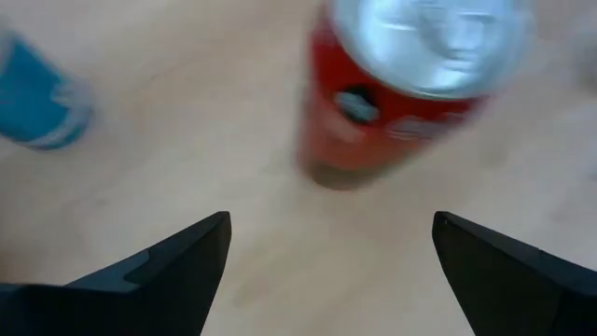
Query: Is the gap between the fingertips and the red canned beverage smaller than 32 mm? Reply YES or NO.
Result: NO.
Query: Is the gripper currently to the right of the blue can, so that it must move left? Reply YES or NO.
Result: YES.
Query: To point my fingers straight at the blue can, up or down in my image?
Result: Up.
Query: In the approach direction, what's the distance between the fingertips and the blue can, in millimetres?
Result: 67 mm.
